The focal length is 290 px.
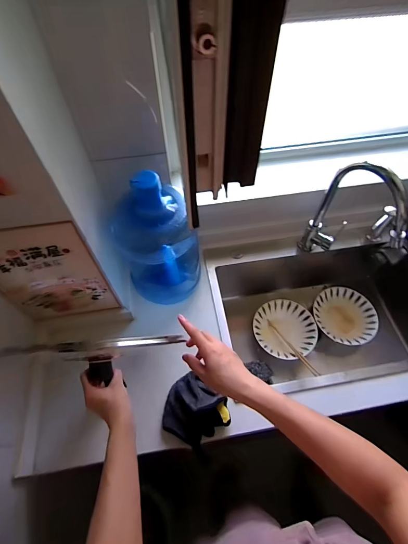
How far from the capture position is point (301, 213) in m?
0.95

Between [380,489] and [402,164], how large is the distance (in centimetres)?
98.5

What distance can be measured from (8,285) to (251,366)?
65.7 centimetres

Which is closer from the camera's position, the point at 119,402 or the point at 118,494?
the point at 118,494

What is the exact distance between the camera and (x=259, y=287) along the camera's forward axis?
43.09 inches

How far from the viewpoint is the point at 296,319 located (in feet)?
3.17

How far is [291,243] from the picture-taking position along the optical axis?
1025mm

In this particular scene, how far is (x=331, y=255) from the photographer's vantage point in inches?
37.62

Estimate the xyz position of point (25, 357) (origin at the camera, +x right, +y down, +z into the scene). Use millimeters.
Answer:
(-393, 187, 641)

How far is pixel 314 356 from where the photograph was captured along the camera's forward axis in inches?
38.91

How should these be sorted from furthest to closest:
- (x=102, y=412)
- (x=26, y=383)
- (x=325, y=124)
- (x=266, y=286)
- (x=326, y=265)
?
1. (x=325, y=124)
2. (x=266, y=286)
3. (x=326, y=265)
4. (x=26, y=383)
5. (x=102, y=412)

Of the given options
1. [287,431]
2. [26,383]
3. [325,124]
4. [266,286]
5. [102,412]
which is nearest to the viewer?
[287,431]

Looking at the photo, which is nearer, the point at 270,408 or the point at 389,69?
the point at 270,408

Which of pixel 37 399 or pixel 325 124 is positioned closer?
pixel 37 399

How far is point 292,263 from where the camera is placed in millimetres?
1021

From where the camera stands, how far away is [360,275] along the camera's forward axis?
1096 mm

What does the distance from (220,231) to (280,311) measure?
36.4cm

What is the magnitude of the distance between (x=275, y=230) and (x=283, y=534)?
0.81 metres

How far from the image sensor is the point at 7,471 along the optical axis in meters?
0.55

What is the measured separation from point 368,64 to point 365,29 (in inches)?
4.25

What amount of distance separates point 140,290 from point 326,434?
21.57 inches

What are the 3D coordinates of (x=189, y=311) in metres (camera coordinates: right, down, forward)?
(-0.042, 0.110, 0.818)

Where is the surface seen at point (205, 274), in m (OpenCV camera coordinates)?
(0.005, 0.007, 0.866)
